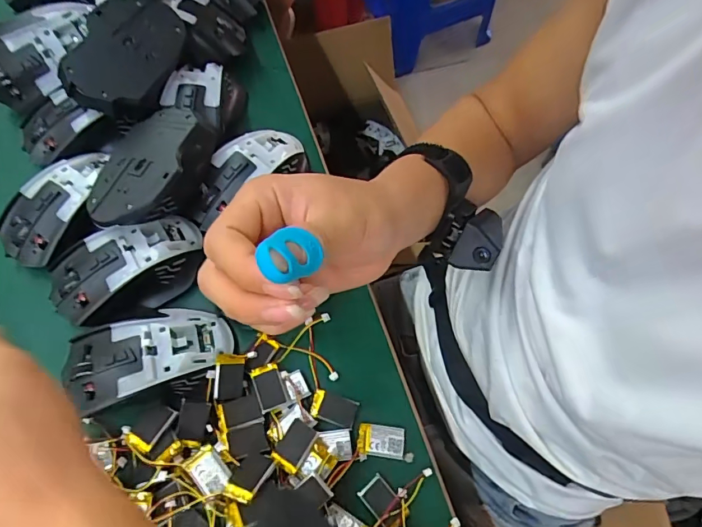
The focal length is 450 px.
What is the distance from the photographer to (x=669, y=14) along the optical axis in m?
0.217

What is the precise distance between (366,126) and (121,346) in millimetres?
879

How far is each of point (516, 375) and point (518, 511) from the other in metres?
0.152

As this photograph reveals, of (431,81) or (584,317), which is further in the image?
(431,81)

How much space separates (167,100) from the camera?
1.272 ft

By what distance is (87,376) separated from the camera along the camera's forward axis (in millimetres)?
296

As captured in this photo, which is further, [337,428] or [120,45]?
[120,45]

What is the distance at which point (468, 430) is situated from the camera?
1.410ft

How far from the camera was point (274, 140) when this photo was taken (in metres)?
0.404

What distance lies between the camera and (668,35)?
0.711 ft

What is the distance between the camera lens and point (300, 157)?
15.58 inches

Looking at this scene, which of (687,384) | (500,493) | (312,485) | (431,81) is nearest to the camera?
(687,384)

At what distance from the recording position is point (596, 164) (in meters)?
0.260

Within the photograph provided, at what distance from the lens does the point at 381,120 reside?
109.6 centimetres

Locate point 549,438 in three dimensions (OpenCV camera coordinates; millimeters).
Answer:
(162, 144, 383)

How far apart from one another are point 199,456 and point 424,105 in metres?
1.586

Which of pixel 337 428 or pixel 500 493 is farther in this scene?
pixel 500 493

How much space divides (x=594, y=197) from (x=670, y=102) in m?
0.061

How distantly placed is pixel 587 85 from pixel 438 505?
283 millimetres

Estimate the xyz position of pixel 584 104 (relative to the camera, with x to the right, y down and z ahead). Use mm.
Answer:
(135, -93, 272)

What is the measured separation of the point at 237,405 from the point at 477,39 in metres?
1.627

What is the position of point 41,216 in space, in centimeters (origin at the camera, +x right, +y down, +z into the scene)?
(-23.9, -3.6, 33.3)

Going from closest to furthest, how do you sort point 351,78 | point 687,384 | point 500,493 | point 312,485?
point 687,384
point 312,485
point 500,493
point 351,78
